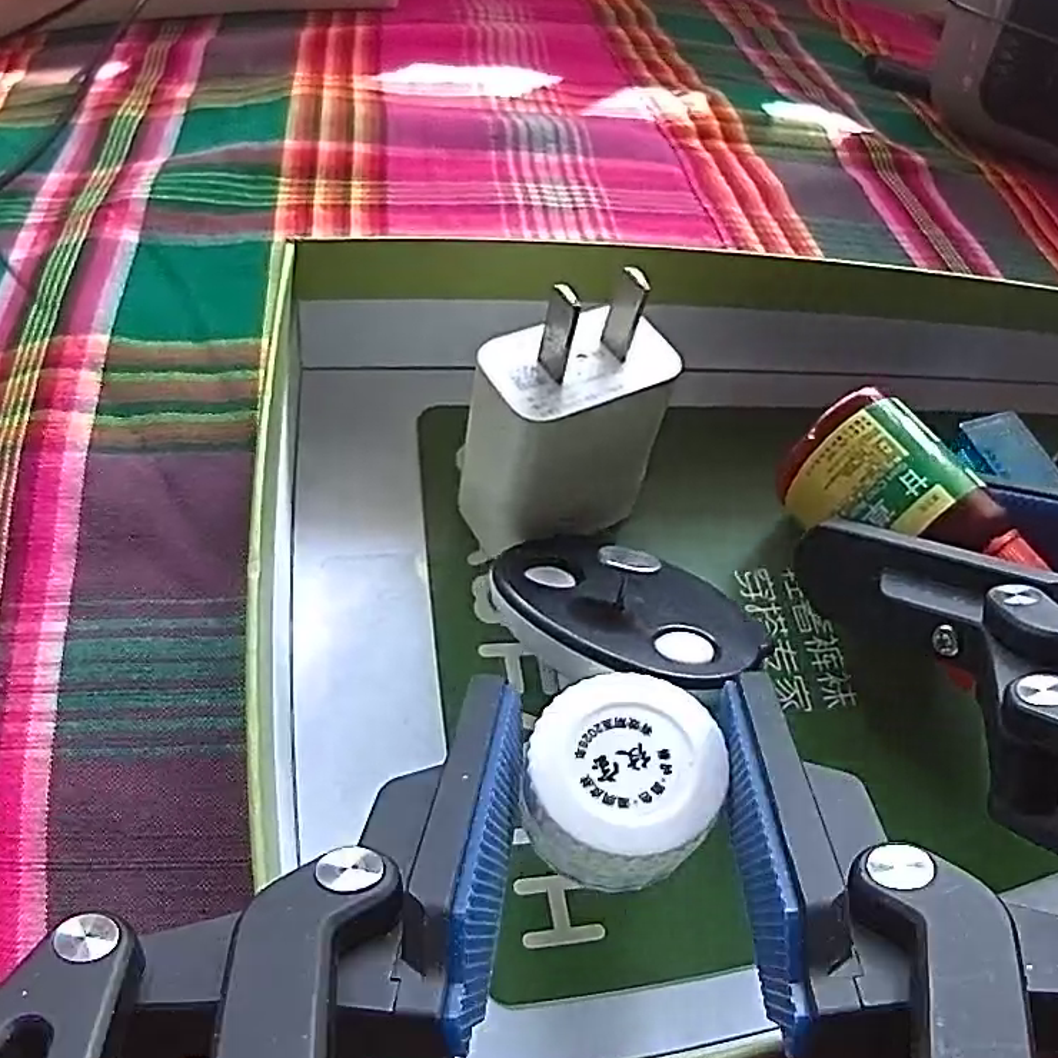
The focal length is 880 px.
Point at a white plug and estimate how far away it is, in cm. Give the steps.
Location: (571, 401)
Opposite edges: (466, 435), (674, 384)
Span in pixels = sqrt((674 - 466)**2 + (435 - 384)**2) = 214 px
Actual span ~ 3.6 cm
Distance from the camera = focal length * actual span / span in pixels = 880 * 3.6 / 214 = 14.8 cm
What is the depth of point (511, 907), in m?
0.121
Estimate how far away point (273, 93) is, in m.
0.255
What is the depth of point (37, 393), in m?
0.161
